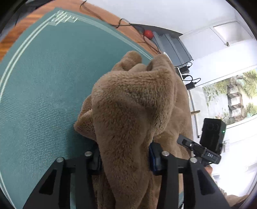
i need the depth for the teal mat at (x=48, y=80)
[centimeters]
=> 11 cm
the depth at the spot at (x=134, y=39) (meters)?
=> 0.33 m
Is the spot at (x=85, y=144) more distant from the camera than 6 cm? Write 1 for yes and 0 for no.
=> 1
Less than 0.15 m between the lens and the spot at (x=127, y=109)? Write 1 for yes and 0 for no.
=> 1
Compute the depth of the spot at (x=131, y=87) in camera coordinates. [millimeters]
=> 67 mm
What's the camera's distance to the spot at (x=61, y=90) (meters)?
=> 0.12 m
